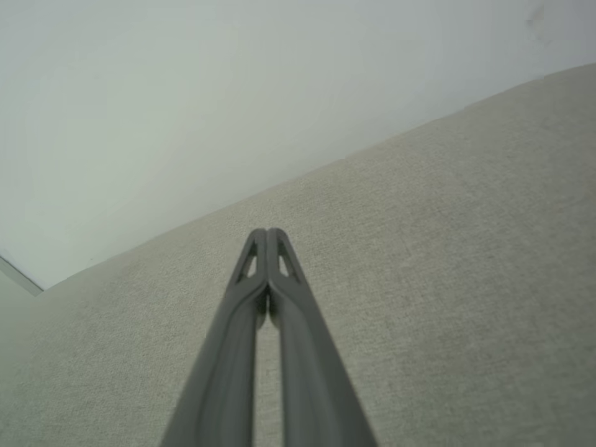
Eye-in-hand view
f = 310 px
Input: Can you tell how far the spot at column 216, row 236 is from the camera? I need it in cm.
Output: 40.1 cm.
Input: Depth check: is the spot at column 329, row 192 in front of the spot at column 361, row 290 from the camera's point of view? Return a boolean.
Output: False
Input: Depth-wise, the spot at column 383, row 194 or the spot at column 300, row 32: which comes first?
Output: The spot at column 383, row 194.
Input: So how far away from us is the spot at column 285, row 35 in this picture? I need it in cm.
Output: 52.2 cm.
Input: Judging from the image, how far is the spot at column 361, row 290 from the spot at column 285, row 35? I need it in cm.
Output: 48.0 cm.
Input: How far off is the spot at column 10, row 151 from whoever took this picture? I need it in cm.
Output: 62.9 cm.
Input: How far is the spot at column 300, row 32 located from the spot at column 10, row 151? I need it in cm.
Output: 70.9 cm.
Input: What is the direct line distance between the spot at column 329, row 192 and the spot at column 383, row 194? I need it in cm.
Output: 7.0 cm.
